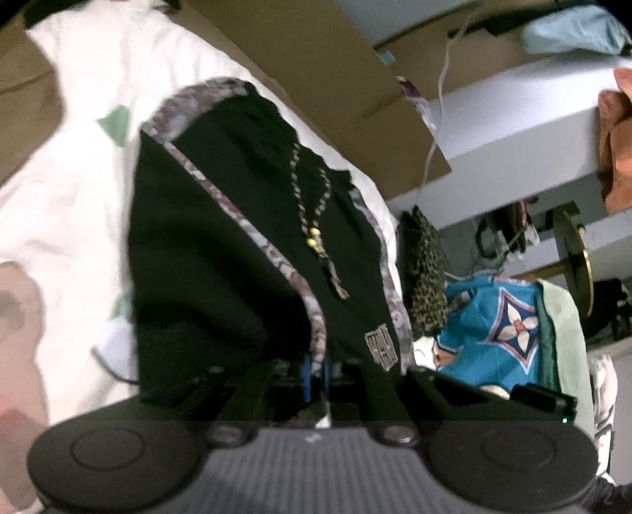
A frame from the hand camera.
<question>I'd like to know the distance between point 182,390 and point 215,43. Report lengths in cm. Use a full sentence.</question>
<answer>The actual distance between point 182,390 and point 215,43 is close to 61.0 cm.</answer>
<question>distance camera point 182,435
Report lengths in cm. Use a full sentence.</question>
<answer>Point 182,435 is at a depth of 5.5 cm.</answer>
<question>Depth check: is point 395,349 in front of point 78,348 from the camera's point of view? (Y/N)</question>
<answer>N</answer>
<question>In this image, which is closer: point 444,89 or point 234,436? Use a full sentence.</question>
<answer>Between point 444,89 and point 234,436, the one that comes first in depth is point 234,436.</answer>
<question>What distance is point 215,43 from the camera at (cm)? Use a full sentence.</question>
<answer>From the viewpoint of this photo, point 215,43 is 40.6 cm away.</answer>
